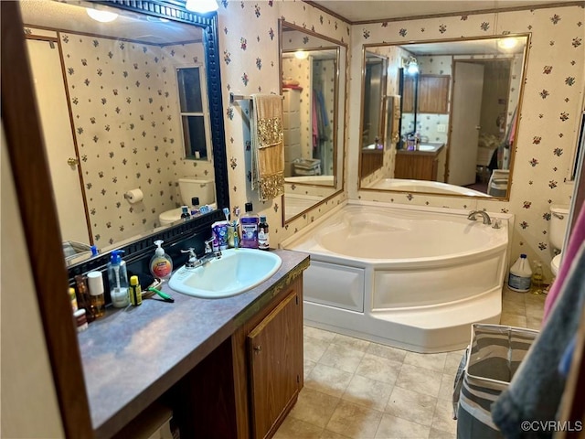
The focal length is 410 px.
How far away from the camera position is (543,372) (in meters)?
0.73

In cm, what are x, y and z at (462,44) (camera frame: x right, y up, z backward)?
(141, 145, -337)

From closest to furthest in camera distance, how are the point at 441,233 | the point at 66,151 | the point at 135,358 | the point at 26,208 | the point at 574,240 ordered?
1. the point at 26,208
2. the point at 574,240
3. the point at 135,358
4. the point at 66,151
5. the point at 441,233

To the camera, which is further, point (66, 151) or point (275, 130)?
point (275, 130)

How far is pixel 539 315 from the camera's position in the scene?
3008 millimetres

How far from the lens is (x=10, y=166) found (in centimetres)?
66

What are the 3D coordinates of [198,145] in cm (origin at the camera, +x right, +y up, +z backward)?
(-47, 37, -203)

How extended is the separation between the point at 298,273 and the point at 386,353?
42.6 inches

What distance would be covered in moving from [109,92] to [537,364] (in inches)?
64.2

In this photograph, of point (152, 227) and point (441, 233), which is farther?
point (441, 233)

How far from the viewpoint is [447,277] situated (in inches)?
108

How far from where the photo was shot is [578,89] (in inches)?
120

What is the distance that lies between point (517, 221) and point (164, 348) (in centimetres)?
319

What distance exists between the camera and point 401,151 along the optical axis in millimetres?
3979

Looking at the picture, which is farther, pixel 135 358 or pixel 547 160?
pixel 547 160

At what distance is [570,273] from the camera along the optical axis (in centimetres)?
73

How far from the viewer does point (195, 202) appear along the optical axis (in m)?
2.06

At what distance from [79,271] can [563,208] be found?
11.2ft

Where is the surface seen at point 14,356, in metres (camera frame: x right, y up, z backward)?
(-0.49, -0.24, -0.71)

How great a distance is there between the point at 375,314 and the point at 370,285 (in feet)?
0.68

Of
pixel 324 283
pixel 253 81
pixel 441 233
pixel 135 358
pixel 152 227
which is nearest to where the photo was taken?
pixel 135 358

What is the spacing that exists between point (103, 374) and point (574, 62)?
3.59 metres

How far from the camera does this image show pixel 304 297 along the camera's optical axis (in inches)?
115
